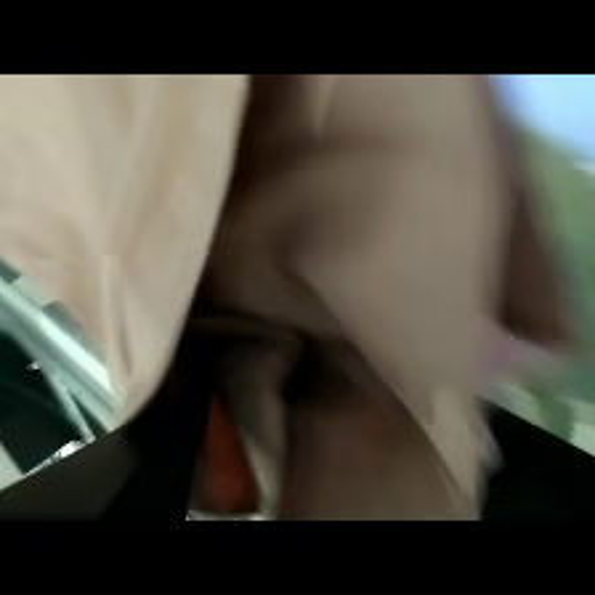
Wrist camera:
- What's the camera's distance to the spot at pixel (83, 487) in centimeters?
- 11.1cm
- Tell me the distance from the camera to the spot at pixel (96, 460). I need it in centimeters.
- 12.0cm
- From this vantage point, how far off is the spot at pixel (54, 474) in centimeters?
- 11.6cm
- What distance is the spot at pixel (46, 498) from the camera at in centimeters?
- 10.6cm
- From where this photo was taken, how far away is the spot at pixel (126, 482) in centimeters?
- 11.7cm
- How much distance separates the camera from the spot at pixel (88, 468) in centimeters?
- 11.7cm
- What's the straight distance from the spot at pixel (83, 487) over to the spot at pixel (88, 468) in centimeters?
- 0.7cm
